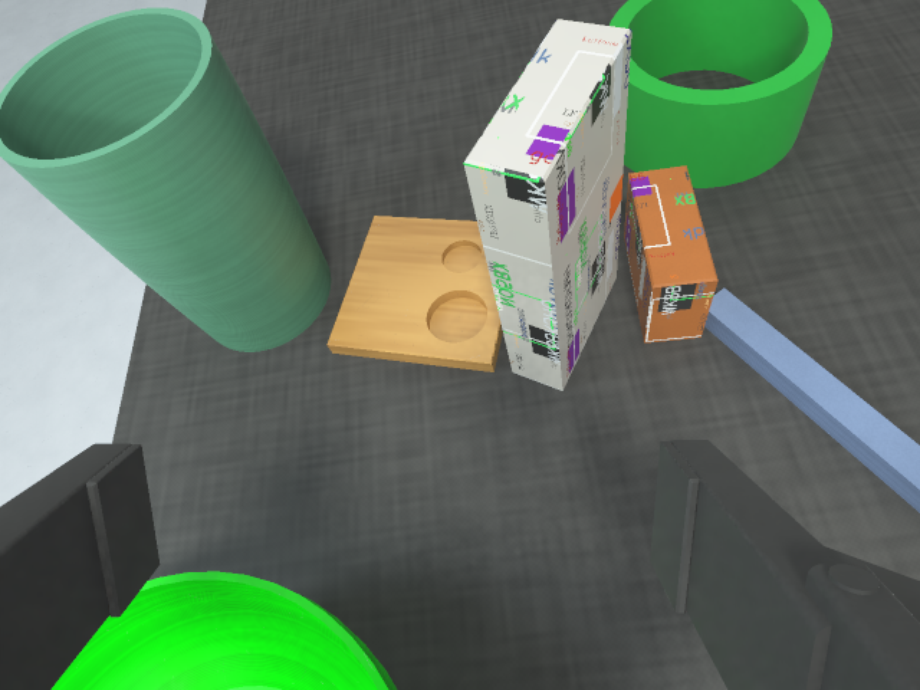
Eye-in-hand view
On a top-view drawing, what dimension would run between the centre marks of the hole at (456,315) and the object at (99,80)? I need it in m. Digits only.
0.102

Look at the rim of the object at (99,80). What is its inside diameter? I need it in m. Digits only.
0.071

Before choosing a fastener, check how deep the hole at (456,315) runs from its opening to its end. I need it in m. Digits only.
0.006

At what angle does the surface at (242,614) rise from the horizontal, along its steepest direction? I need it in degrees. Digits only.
56

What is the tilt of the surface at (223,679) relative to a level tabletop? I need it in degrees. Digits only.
34

